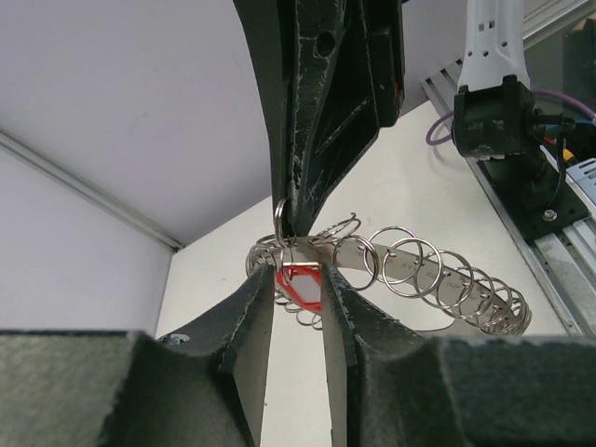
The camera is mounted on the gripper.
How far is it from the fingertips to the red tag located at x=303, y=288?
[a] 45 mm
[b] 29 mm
[b] 29 mm
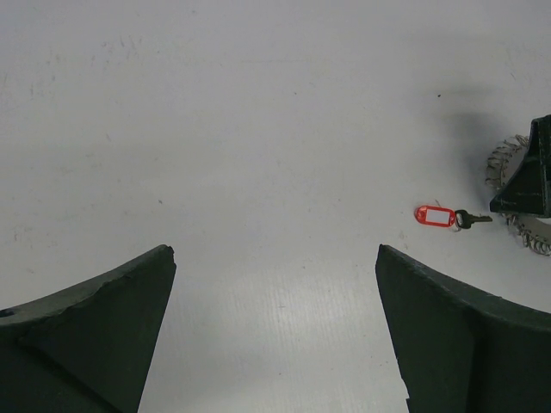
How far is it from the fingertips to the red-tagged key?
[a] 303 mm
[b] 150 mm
[a] 303 mm
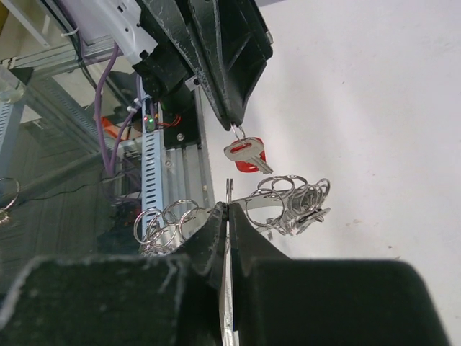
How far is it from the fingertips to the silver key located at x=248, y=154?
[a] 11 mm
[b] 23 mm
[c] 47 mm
[c] 47 mm
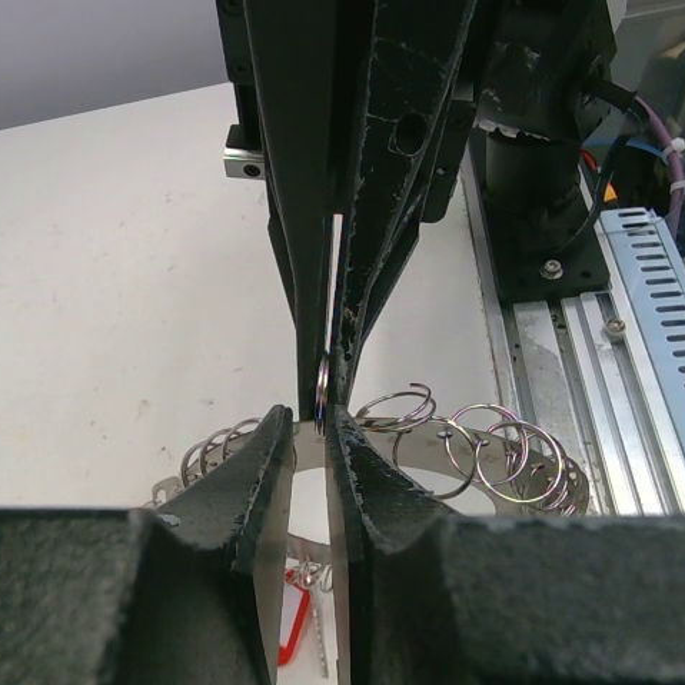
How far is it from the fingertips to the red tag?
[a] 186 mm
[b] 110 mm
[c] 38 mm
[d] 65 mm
[a] 186 mm
